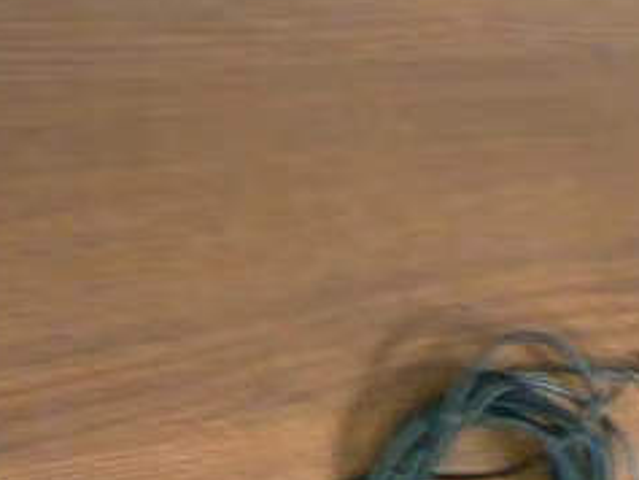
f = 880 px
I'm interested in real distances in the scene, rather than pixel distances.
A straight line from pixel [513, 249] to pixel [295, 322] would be eleven centimetres long.
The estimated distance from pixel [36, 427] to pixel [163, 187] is eleven centimetres.
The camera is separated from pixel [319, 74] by forty-four centimetres.
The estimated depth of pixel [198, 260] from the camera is thirty-nine centimetres.
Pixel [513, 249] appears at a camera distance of forty-two centimetres.
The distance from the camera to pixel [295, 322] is thirty-nine centimetres.
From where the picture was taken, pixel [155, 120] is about forty-two centimetres away.
